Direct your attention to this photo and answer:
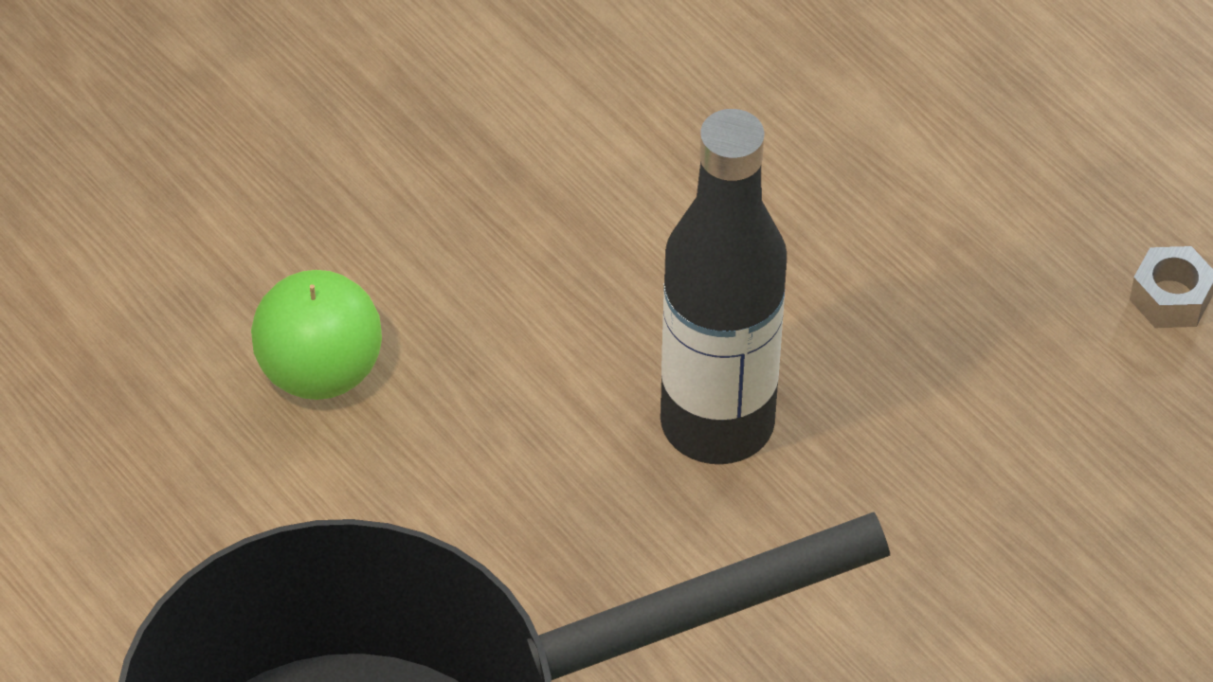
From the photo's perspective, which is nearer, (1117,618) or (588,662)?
(588,662)

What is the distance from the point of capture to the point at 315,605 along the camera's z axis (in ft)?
5.966

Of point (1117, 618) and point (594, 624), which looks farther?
point (1117, 618)

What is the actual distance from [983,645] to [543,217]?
1.150 ft

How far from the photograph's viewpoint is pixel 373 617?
182.8cm

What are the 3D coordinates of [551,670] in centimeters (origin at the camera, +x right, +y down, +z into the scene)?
(-2.6, 15.2, 172.8)

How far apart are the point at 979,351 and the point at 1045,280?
61mm

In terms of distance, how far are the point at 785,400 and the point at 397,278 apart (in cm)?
22.0

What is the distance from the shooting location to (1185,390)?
6.427 feet

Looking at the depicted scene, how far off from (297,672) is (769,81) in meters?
0.458

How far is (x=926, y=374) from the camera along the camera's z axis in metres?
1.964

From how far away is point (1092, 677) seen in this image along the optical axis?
1854mm

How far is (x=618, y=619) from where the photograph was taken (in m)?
1.729

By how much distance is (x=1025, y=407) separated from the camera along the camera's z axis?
195.2 centimetres

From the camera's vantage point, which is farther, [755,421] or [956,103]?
[956,103]

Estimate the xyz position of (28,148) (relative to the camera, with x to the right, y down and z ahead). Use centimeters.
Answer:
(-31.7, -10.6, 205.2)

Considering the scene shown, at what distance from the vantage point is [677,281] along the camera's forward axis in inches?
71.87
